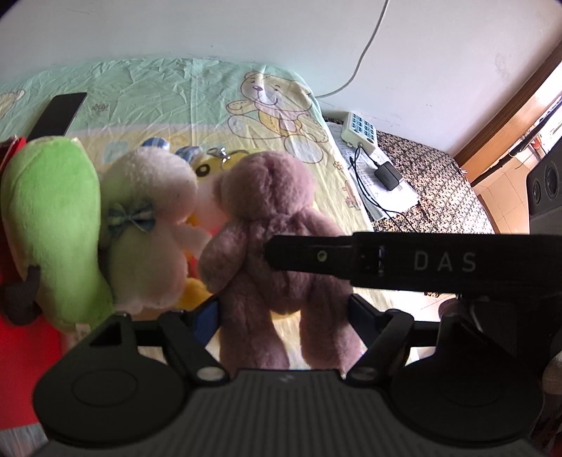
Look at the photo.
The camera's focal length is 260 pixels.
Question: Distance, the bow @ (151, 225) to the mauve teddy bear @ (267, 218) (centimetres)?
Answer: 8 cm

Question: Distance, the point at (195, 211) to the point at (154, 29) (centimetres)?
Answer: 46 cm

Question: Distance, the point at (415, 229) to the point at (448, 341) (centimetres)?
Answer: 60 cm

Question: Distance, the point at (221, 244) to the point at (175, 332) (centimetres)?
Answer: 6 cm

Question: Where along the depth axis is the bow @ (151, 225), counting from the camera (centimetres)?
Answer: 16 cm

Question: What's the distance from my viewpoint to the point at (175, 332) (centimetres)?
Answer: 8 cm

